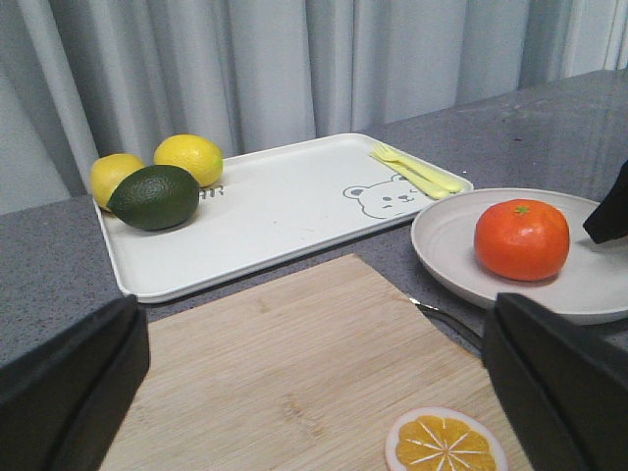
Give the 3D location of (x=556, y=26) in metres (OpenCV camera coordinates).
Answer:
(0.462, -0.360, 0.933)

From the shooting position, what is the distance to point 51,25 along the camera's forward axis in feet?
1.68

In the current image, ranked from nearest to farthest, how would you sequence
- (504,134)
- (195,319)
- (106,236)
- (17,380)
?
1. (17,380)
2. (195,319)
3. (106,236)
4. (504,134)

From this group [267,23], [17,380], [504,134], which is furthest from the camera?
[504,134]

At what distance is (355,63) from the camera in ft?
2.27

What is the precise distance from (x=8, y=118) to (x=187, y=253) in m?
0.26

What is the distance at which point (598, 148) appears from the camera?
66.2 cm

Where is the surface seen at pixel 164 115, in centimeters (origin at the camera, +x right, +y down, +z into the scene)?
(-19.9, -13.3, 64.4)

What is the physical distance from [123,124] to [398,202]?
1.133 ft

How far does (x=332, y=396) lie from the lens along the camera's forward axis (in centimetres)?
27.9

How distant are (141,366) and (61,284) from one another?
0.36 meters

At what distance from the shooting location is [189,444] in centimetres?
25.5

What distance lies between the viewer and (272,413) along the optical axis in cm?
27.0

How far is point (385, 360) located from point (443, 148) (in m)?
0.44

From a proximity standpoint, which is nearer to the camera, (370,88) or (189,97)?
(189,97)

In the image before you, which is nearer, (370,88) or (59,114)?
(59,114)

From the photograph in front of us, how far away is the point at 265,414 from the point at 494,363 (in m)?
0.20

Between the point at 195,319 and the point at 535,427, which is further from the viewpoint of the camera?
the point at 195,319

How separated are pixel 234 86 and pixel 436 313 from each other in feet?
1.44

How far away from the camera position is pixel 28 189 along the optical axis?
550 millimetres

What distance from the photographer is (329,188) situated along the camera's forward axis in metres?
0.56

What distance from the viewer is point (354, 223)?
0.49 metres

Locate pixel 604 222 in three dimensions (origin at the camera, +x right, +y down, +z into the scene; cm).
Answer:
(23.7, 0.5, 39.9)
